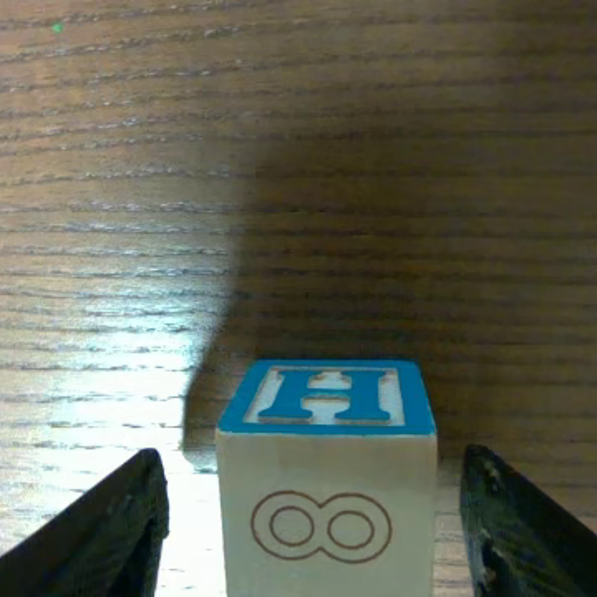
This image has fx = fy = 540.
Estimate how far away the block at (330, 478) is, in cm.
7.2
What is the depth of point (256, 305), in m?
0.099
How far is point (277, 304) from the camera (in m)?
0.098
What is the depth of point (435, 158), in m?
0.091
